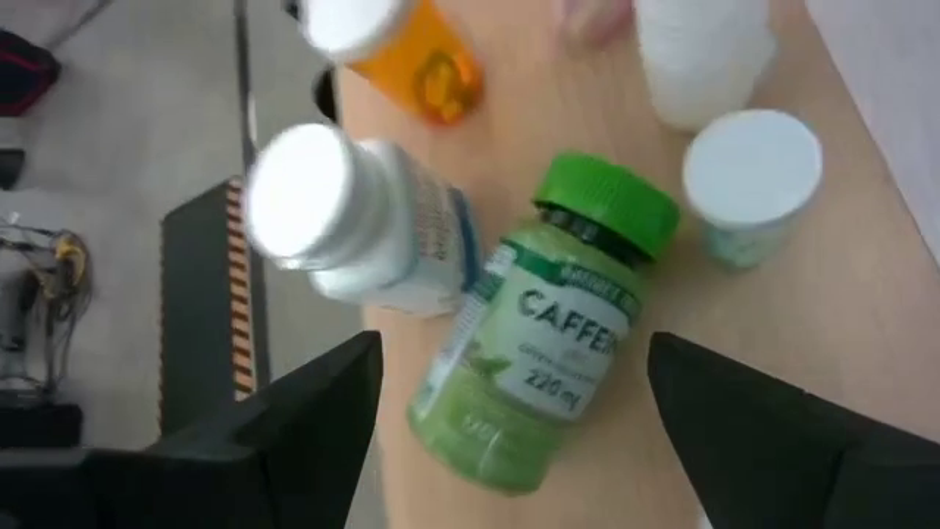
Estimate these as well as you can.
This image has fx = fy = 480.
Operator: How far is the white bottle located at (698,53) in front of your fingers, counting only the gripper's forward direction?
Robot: ~4.1cm
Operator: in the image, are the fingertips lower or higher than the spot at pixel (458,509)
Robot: Higher
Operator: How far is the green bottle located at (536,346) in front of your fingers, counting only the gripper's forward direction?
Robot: ~1.7cm
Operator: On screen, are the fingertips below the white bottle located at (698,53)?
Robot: Yes
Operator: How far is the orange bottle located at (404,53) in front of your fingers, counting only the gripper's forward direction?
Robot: ~9.1cm
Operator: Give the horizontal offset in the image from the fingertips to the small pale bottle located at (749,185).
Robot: 4.9cm to the right
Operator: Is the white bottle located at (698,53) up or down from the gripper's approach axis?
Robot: Up
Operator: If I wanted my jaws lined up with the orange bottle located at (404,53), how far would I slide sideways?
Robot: 3.6cm to the left
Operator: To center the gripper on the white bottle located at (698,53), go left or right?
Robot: Right
